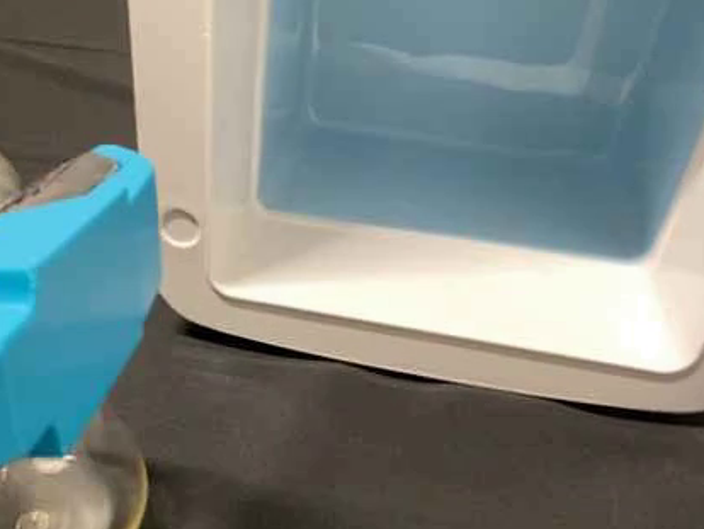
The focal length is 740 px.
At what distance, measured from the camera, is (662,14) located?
44.3 cm

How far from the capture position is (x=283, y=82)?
412mm

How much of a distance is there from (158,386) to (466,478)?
0.447 ft

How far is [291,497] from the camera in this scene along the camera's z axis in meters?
0.275

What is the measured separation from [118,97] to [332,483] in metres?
0.428

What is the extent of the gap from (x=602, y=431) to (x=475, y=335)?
0.066 meters

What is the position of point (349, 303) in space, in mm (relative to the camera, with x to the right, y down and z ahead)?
(-1, 18, 339)

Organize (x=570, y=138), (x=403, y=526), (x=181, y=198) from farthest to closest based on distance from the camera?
(x=570, y=138) → (x=181, y=198) → (x=403, y=526)

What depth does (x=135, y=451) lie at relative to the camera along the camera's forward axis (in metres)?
0.284

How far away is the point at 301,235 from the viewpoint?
383 millimetres

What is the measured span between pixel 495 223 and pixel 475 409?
0.122 m

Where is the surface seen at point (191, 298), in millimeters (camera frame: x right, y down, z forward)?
(-74, 15, 336)

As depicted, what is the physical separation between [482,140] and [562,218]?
0.300 ft

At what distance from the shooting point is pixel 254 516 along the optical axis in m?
0.266

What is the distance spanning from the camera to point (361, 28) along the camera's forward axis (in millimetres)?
468

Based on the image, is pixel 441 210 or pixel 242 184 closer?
pixel 242 184

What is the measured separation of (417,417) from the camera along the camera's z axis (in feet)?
1.050

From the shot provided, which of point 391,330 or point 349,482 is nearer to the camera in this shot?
point 349,482

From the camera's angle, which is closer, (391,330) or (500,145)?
(391,330)

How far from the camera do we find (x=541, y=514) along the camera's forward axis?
282 millimetres

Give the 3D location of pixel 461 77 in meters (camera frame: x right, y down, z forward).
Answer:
(0.066, -0.113, 0.475)

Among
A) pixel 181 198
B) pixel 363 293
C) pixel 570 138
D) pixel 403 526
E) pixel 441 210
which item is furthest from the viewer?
pixel 570 138

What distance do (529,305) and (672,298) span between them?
6.0cm
